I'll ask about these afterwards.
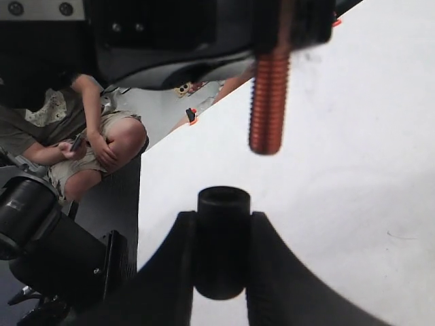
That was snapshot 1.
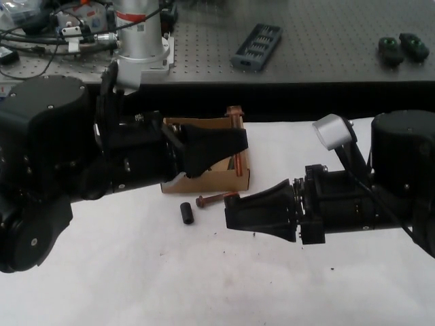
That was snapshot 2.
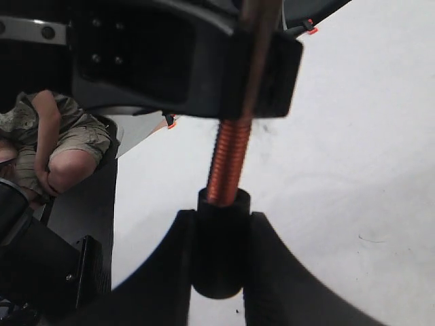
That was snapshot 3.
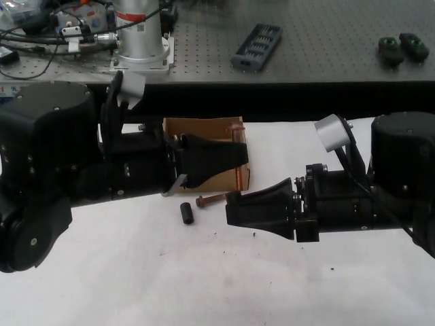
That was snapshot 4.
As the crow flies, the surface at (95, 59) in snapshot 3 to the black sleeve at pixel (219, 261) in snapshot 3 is 8cm.
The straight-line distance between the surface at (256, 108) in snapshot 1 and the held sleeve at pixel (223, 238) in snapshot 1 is 4cm.
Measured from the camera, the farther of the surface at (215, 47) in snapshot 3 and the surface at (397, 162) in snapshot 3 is the surface at (397, 162) in snapshot 3.
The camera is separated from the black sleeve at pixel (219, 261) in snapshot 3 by 11cm.
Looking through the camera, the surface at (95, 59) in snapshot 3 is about 12cm away.
